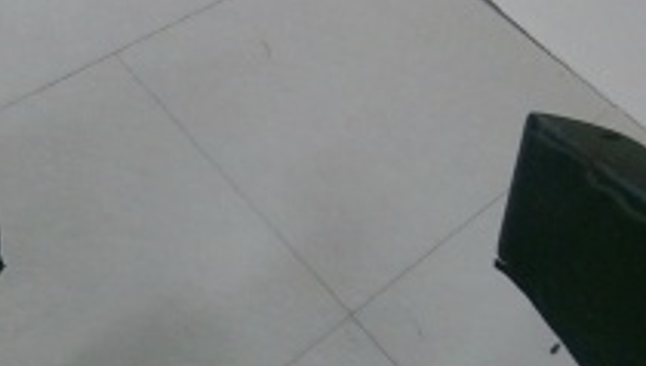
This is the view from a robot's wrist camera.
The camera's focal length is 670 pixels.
In this image, the depth of the spot at (183,35) is roughly 18 centimetres.
In the real scene, the spot at (146,152) and the spot at (266,321) are separated by 5 centimetres, point to point.
The spot at (183,35) and the spot at (244,118) are 3 centimetres apart.
The z-distance from the camera to the spot at (146,152) is 16 centimetres.
In this image, the depth of the spot at (589,241) is roughly 9 centimetres.
From the viewpoint of this photo, the spot at (244,118) is 17 centimetres away.
